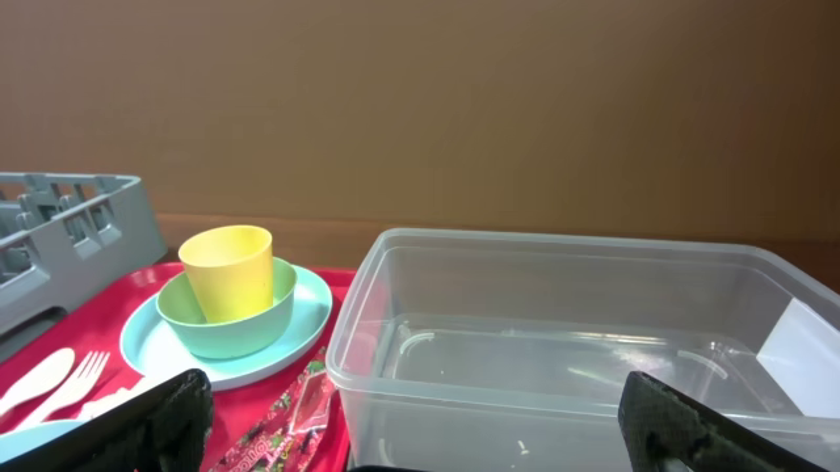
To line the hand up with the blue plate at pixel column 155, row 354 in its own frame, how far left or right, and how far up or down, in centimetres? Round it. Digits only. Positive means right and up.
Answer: [-22, -17]
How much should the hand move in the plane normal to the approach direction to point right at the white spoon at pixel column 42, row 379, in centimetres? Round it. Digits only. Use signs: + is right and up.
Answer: [-29, -17]
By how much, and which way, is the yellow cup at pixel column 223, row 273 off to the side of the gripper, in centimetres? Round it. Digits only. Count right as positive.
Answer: -15
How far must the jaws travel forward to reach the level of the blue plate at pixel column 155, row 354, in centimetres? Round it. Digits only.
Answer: 21
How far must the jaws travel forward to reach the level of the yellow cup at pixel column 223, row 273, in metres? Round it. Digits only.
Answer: 0.22
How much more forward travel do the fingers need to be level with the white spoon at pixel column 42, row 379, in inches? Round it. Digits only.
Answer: 7
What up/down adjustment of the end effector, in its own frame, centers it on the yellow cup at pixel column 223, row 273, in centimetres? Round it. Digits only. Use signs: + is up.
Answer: -10
